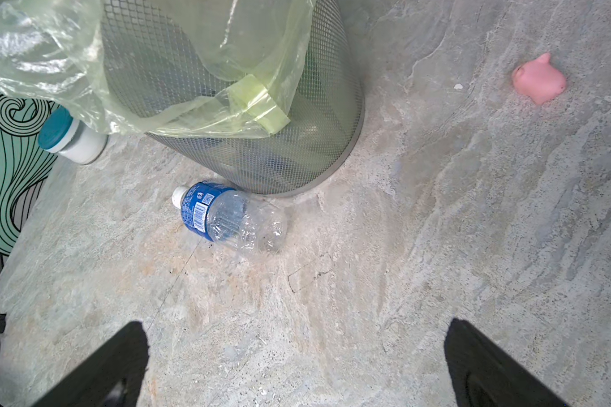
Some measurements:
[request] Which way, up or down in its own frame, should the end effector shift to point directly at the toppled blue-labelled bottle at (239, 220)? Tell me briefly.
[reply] Move down.
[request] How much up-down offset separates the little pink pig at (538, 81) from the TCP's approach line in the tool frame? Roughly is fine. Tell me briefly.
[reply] 3 centimetres up in the wrist view.
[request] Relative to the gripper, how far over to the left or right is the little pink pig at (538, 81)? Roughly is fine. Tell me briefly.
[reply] Should be 23 centimetres to the right.
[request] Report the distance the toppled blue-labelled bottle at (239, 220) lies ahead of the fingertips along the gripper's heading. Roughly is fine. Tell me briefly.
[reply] 20 centimetres.
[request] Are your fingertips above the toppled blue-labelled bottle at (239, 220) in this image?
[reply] No.
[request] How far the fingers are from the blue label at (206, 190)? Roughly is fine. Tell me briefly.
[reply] 28 centimetres in a straight line.
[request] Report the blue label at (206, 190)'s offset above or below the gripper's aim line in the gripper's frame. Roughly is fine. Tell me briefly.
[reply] Move 10 centimetres down.
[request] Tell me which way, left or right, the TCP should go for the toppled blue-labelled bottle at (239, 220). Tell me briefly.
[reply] I'd say left.
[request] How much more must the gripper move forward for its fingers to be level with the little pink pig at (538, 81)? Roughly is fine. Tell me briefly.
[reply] Close to 22 centimetres.
